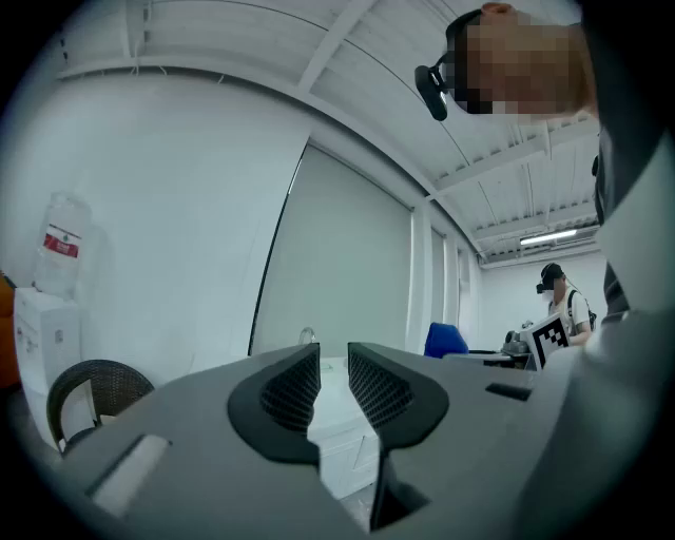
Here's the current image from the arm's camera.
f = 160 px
Query: Could you estimate how far pixel (226, 213) is from the camera?
Result: 0.75m
Query: Between pixel (325, 224) and pixel (437, 219), which is at greater depth?
Result: Pixel (437, 219)
Query: Checking: how far is pixel (317, 155) from my camera right now?
Result: 1.34m
Query: From where this photo was taken, how far away is pixel (248, 245)?
Result: 0.79m
